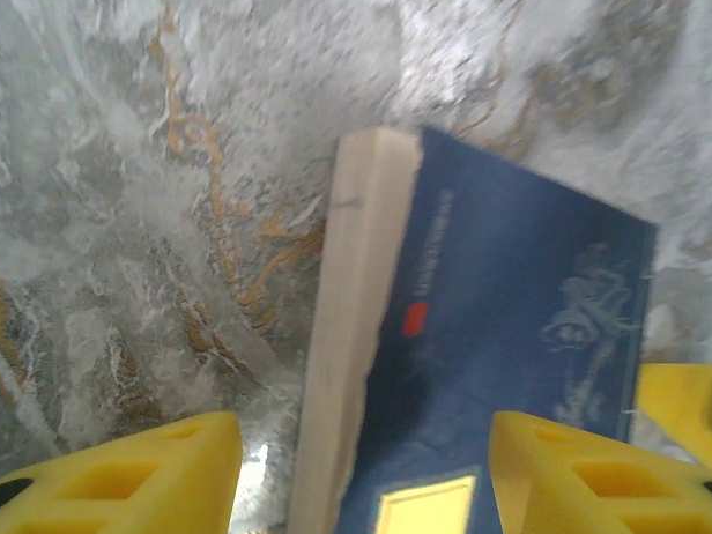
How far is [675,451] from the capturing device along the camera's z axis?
7.98 inches

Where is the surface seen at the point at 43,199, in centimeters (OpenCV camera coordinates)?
(-5.8, -1.2, 8.2)

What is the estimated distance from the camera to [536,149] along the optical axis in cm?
14.7

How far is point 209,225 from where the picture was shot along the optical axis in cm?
9.8

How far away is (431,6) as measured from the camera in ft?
0.399

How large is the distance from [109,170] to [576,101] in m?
0.145

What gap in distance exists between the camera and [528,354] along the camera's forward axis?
11.7 cm

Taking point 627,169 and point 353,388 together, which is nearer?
point 353,388

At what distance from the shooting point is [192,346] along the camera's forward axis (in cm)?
9.8

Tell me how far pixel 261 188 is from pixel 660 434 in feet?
0.650

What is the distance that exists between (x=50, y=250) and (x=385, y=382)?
6.9 centimetres

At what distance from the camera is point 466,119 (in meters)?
0.131

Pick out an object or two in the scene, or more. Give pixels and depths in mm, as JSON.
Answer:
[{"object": "desk", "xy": [121, 220], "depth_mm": 89}]

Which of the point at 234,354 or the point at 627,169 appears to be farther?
the point at 627,169

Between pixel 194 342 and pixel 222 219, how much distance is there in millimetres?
28

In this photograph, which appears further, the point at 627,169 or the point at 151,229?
the point at 627,169

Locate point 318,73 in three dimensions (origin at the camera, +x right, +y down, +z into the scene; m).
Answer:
(-0.009, -0.046, 0.107)

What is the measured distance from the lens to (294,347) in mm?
110
